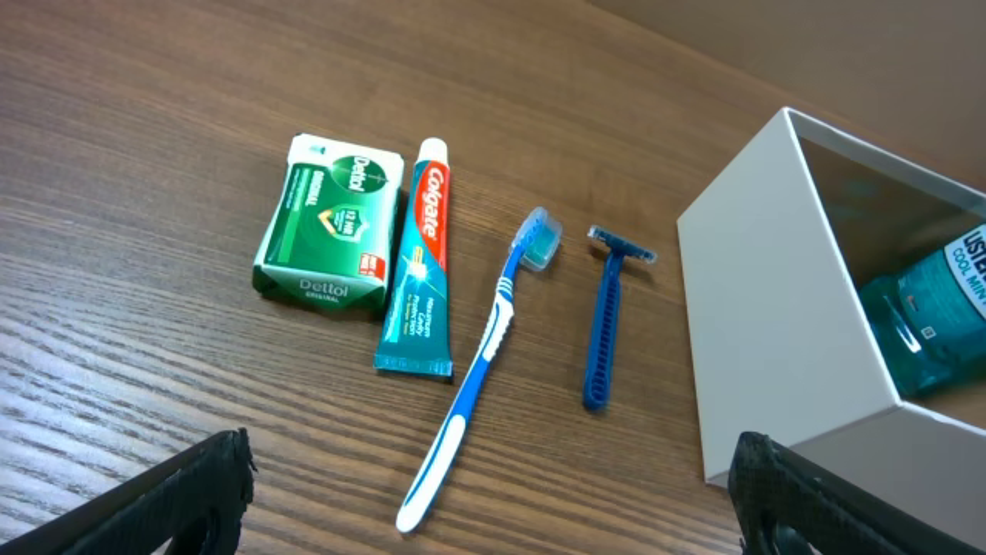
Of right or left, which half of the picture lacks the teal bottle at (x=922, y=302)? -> left
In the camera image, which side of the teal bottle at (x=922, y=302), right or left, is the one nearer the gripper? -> left
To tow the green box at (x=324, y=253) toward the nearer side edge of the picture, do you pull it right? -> no
